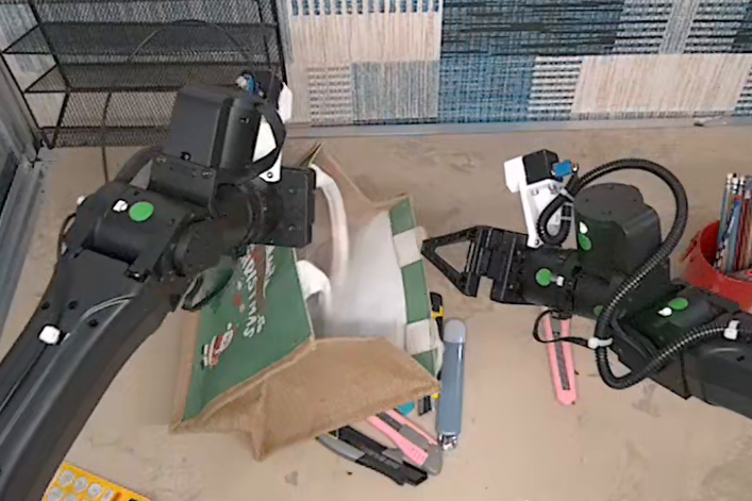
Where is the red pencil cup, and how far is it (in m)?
(703, 260), 0.935 m
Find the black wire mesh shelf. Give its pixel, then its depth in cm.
(90, 29), 112.4 cm
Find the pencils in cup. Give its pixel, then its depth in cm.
(741, 198), 94.8 cm
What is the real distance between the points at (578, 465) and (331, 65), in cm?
64.6
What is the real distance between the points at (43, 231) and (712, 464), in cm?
91.0
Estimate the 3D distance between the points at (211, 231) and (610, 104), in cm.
87.0
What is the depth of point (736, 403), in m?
0.59
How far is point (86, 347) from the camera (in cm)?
47.3
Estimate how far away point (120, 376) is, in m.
0.51
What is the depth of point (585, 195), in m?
0.68
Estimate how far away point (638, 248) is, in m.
0.64
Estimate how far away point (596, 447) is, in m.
0.91
